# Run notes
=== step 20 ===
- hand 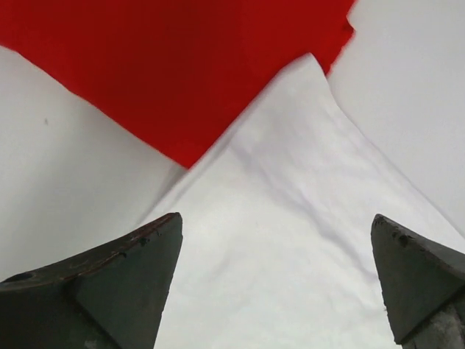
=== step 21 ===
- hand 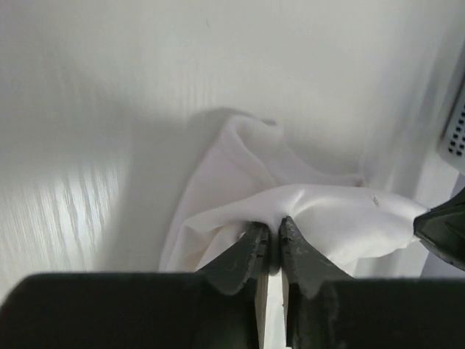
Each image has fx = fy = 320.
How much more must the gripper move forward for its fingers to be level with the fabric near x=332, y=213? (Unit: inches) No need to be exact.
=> 1 inch
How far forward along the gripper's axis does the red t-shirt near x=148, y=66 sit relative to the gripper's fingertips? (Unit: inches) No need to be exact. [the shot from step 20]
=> 5 inches
